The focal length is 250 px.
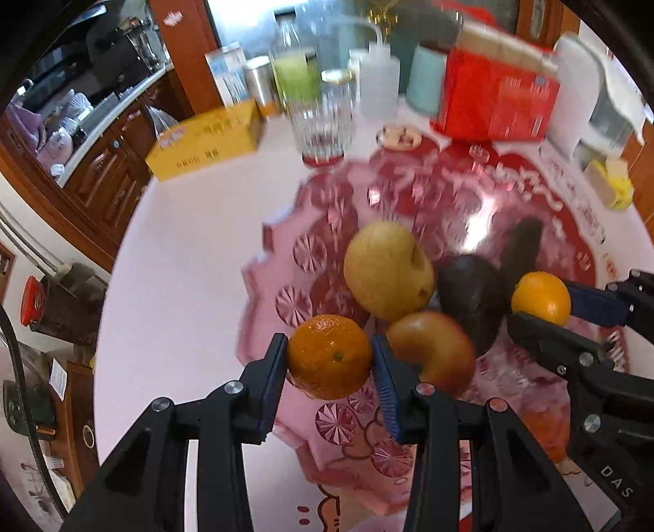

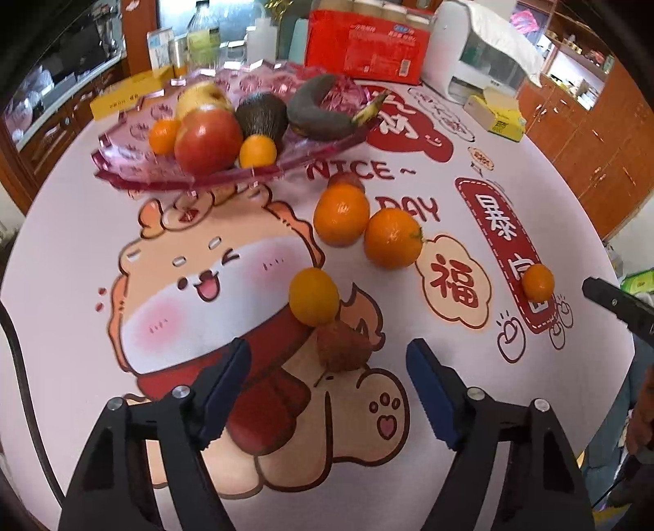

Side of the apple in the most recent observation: left.
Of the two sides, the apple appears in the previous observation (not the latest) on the right.
